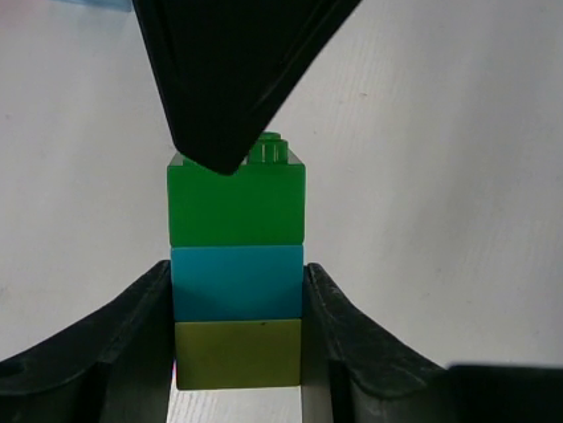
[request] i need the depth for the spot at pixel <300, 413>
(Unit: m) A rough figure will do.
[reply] roughly 0.33 metres
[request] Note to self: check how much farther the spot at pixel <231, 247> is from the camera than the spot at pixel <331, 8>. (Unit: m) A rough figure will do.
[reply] roughly 0.04 metres
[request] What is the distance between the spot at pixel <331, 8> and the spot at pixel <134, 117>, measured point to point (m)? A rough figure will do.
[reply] roughly 0.32 metres
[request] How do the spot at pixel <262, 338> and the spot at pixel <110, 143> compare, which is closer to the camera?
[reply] the spot at pixel <262, 338>
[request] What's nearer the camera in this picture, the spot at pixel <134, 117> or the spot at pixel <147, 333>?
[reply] the spot at pixel <147, 333>
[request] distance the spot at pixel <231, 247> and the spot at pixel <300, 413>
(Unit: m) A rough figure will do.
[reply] roughly 0.24 metres
